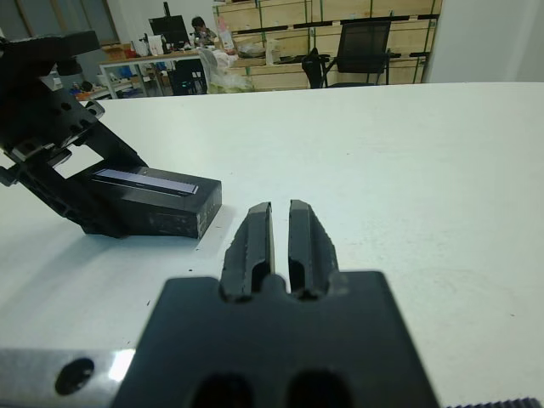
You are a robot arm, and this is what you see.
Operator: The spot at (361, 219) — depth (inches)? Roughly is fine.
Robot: 8
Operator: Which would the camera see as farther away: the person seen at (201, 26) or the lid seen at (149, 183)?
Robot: person
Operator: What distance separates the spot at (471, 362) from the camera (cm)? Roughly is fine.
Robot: 12
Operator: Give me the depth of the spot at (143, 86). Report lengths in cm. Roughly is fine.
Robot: 347
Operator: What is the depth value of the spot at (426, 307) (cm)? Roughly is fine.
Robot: 14
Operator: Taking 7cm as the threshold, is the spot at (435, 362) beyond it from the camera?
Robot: yep
